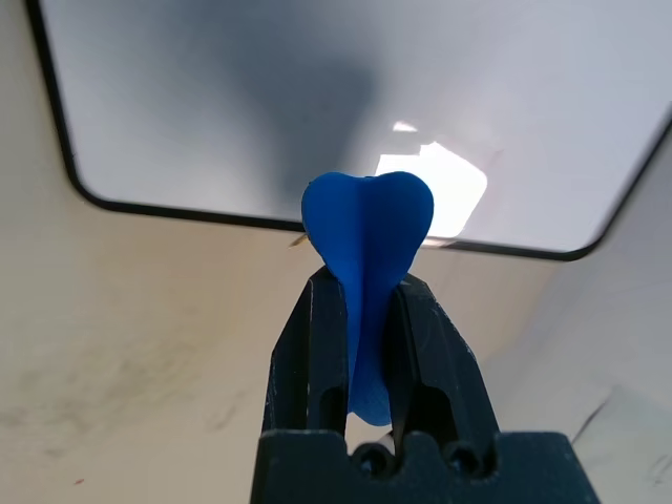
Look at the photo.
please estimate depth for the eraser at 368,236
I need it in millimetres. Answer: Around 107 millimetres.
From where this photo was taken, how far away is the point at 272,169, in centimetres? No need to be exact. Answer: Around 15 centimetres.
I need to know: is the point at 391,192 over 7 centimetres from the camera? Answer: Yes.
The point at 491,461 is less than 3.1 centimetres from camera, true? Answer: No.
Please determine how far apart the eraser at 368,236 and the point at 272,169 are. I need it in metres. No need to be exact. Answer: Around 0.06 metres.
